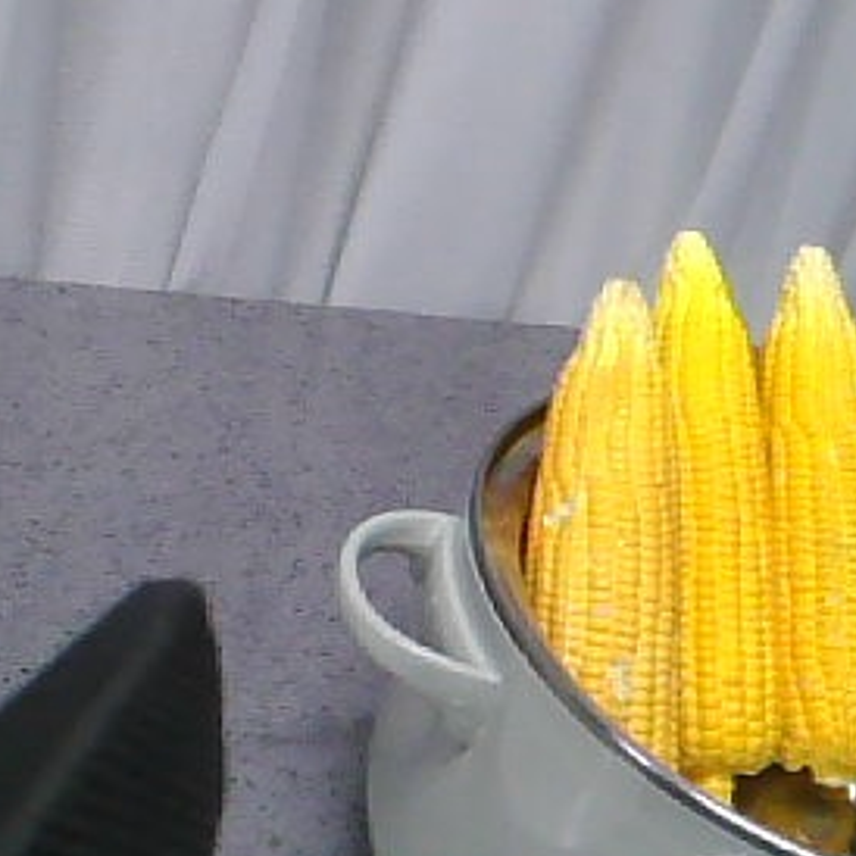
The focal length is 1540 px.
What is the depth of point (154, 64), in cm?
74.3
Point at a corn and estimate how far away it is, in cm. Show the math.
Position in the image: (820, 379)
Edge pixels: (819, 250), (849, 787)
Apparent size = √((849 − 819)² + (787 − 250)²) = 538 px
Actual size ≈ 18.3 cm
Depth = focal length × actual size / apparent size = 1540 × 18.3 / 538 = 52.4 cm
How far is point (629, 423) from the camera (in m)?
0.48
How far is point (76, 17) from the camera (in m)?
0.72
